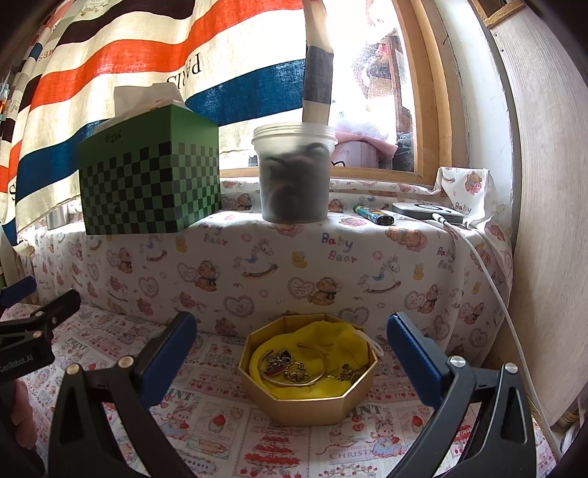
distance from camera to the point at (x=253, y=388) (centimetres): 15
range to the point at (x=351, y=427) (centimetres): 13
depth of the point at (x=275, y=247) (centimetres): 22
range to the point at (x=333, y=100) (centimetres): 36
depth at the point at (x=260, y=379) (centimetres): 17
3D distance between the point at (x=260, y=379) and the point at (x=333, y=100) (centimetres): 45
